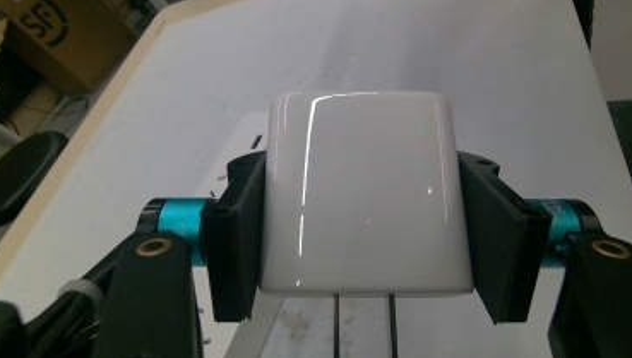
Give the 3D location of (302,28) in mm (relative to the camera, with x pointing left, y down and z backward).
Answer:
(15, -161, -397)

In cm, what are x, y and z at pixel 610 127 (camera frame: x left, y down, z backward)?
(-16.5, -2.9, -20.2)

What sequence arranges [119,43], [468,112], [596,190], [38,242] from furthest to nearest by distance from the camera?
[119,43], [38,242], [468,112], [596,190]

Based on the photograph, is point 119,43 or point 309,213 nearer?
point 309,213

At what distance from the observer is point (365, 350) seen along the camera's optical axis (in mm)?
190

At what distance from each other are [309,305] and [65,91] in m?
2.515

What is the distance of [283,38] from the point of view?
1.317 feet

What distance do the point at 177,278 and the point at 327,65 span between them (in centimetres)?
30.4

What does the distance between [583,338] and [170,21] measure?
2.091ft

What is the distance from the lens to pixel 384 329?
19.2cm

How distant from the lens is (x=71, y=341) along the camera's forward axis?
0.211ft

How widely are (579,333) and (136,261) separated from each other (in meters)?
0.081

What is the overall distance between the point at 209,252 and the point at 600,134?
224 mm

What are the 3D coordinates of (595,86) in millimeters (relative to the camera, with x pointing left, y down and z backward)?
(-170, -56, -220)

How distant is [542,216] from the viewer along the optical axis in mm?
68

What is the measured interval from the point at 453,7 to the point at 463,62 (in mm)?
74

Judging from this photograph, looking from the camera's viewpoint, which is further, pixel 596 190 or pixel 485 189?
pixel 596 190

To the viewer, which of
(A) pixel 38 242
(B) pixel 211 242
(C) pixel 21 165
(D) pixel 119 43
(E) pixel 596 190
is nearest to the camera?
(B) pixel 211 242

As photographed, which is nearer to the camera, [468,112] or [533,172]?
[533,172]

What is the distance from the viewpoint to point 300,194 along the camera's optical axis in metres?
0.093

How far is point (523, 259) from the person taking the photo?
0.233 feet

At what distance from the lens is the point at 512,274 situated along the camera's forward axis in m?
0.073

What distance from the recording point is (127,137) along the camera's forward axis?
41.3 cm
